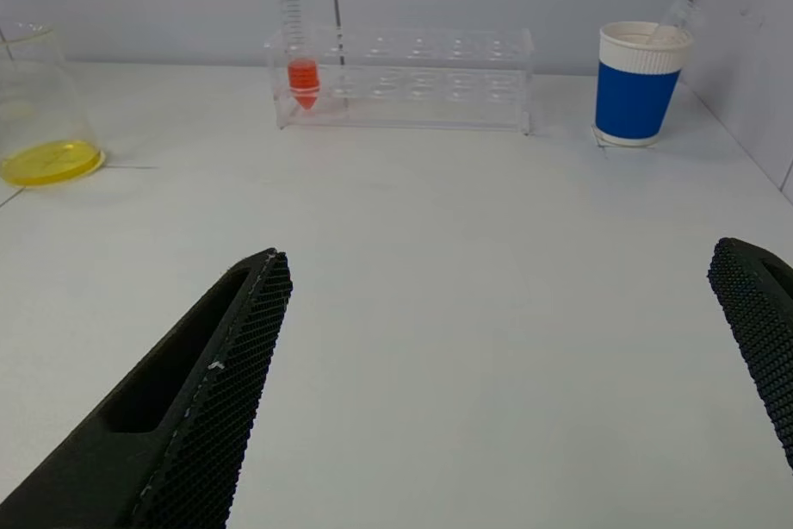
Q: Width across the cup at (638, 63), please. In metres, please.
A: around 0.063 metres
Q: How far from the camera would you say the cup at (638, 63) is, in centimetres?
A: around 45.2 centimetres
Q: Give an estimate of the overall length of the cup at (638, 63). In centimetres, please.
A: around 11.0 centimetres
